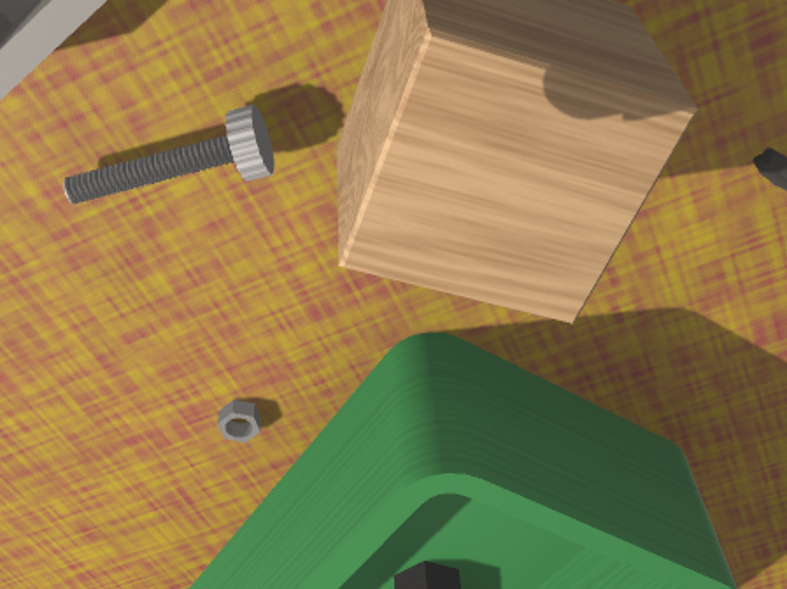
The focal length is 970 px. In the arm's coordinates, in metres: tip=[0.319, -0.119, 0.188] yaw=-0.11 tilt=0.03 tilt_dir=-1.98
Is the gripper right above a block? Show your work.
Block: pixel (502, 134)
Going straight down, the gripper lands at: (344, 76)
Offset right in the picture ~ 0.025 m
Offset up in the picture ~ 0.010 m (measured in the arm's xy plane; from this camera angle, the point appears below the landing spot)
Picture right, in the arm's axes = (cos(yaw), sin(yaw)) = (cos(-0.11), sin(-0.11)) = (0.994, -0.110)
Picture up, in the arm's axes = (-sin(yaw), cos(yaw)) = (0.110, 0.994)
Move = offset right * picture right + offset up * picture up = 0.025 * (0.994, -0.110) + 0.010 * (0.110, 0.994) = (0.026, 0.007) m
New position = tip + move = (0.319, -0.119) + (0.026, 0.007) = (0.345, -0.112) m
Distance to move = sqrt(0.026**2 + 0.007**2) = 0.027 m
Lined up (within 0.02 m)? 0.027 >= 0.02, so no
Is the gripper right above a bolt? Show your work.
Bolt: pixel (184, 160)
Going straight down, the gripper lands at: (344, 76)
Offset right in the picture ~ -0.032 m
Offset up in the picture ~ -0.012 m
Picture right, in the arm's axes = (cos(yaw), sin(yaw)) = (cos(-0.11), sin(-0.11)) = (0.994, -0.110)
Picture up, in the arm's axes = (-sin(yaw), cos(yaw)) = (0.110, 0.994)
Move = offset right * picture right + offset up * picture up = -0.032 * (0.994, -0.110) + (-0.012) * (0.110, 0.994) = (-0.033, -0.008) m
New position = tip + move = (0.319, -0.119) + (-0.033, -0.008) = (0.286, -0.127) m
Distance to move = sqrt((-0.033)**2 + (-0.008)**2) = 0.034 m
Lined up (within 0.02 m)? 0.034 >= 0.02, so no
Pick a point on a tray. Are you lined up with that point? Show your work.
Tray: pixel (514, 575)
Going straight down, the gripper lands at: (344, 76)
Offset right in the picture ~ 0.046 m
Offset up in the picture ~ -0.159 m
Picture right, in the arm's axes = (cos(yaw), sin(yaw)) = (cos(-0.11), sin(-0.11)) = (0.994, -0.110)
Picture up, in the arm's axes = (-sin(yaw), cos(yaw)) = (0.110, 0.994)
Move = offset right * picture right + offset up * picture up = 0.046 * (0.994, -0.110) + (-0.159) * (0.110, 0.994) = (0.028, -0.163) m
New position = tip + move = (0.319, -0.119) + (0.028, -0.163) = (0.347, -0.282) m
Distance to move = sqrt(0.028**2 + (-0.163)**2) = 0.165 m
Lined up (within 0.02 m)? 0.165 >= 0.02, so no
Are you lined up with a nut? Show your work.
Nut: pixel (235, 428)
Going straight down, the gripper lands at: (344, 76)
Offset right in the picture ~ -0.031 m
Offset up in the picture ~ -0.095 m
Picture right, in the arm's axes = (cos(yaw), sin(yaw)) = (cos(-0.11), sin(-0.11)) = (0.994, -0.110)
Picture up, in the arm's axes = (-sin(yaw), cos(yaw)) = (0.110, 0.994)
Move = offset right * picture right + offset up * picture up = -0.031 * (0.994, -0.110) + (-0.095) * (0.110, 0.994) = (-0.041, -0.091) m
New position = tip + move = (0.319, -0.119) + (-0.041, -0.091) = (0.278, -0.210) m
Distance to move = sqrt((-0.041)**2 + (-0.091)**2) = 0.100 m
Lined up (within 0.02 m)? 0.100 >= 0.02, so no
